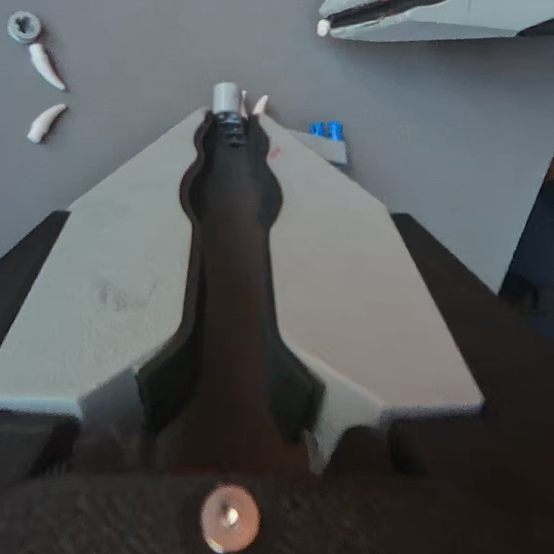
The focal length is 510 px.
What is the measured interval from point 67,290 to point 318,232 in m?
0.043

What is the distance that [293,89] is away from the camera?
0.168 m

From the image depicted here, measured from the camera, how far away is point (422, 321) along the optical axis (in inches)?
3.15

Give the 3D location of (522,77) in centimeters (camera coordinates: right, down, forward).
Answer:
(12.4, -10.3, 25.3)

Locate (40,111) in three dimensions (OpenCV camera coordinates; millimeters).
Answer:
(-61, -43, 120)

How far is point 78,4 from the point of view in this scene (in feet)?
0.408

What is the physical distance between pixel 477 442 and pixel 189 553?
35 mm

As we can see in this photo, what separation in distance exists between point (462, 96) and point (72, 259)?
0.199 m

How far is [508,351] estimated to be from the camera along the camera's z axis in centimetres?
7.7

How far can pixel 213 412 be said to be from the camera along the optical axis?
0.488 ft

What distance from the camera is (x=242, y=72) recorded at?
0.511 feet

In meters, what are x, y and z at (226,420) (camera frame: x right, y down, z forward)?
(-0.015, 0.037, 0.151)

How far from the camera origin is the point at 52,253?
8.4cm

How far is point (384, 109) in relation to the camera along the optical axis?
194mm

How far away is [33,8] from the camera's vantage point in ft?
0.386
